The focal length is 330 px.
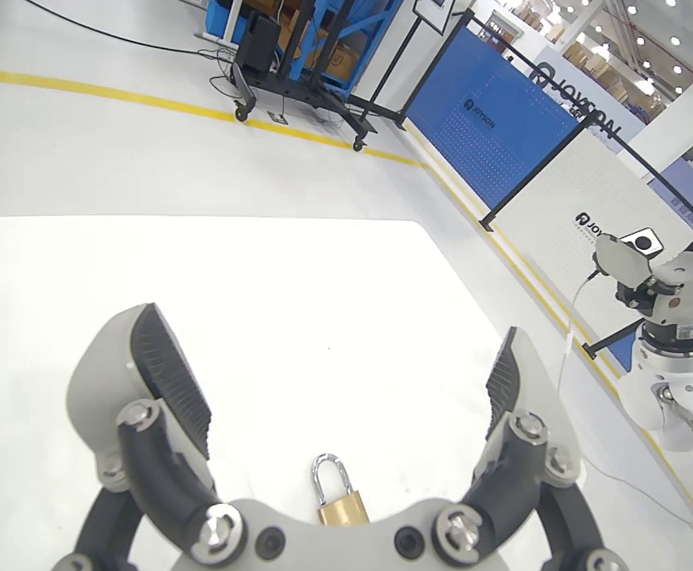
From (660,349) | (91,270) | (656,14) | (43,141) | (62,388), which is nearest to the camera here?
(62,388)

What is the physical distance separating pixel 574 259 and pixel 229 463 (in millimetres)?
3225

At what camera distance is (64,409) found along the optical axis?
0.229 meters

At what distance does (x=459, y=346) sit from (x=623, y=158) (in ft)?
9.696

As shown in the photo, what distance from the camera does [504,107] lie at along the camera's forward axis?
9.739 feet

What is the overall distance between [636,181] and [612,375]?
1539mm

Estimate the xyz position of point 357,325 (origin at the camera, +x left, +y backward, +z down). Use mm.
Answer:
(-15, -453, 55)

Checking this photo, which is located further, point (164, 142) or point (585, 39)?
point (585, 39)

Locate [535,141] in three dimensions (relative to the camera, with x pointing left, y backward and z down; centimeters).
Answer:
(-160.8, -284.3, -122.8)

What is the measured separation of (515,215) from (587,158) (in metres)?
0.684

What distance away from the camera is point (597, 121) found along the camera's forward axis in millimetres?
2484

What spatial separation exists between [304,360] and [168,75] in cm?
228.8

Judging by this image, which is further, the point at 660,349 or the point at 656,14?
the point at 656,14

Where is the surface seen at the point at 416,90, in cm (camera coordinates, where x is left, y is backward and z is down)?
(-72.3, -351.0, -199.8)

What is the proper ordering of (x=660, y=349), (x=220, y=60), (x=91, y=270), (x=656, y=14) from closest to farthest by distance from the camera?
(x=91, y=270) < (x=660, y=349) < (x=220, y=60) < (x=656, y=14)

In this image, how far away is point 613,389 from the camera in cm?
246.5

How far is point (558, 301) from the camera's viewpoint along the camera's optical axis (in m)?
2.919

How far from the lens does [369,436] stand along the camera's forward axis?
13.98 inches

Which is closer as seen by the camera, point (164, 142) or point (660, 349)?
point (660, 349)

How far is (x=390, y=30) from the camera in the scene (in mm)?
2851

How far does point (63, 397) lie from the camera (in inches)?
9.20

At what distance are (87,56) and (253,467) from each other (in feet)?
7.672

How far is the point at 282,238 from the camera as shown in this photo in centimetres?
47.9
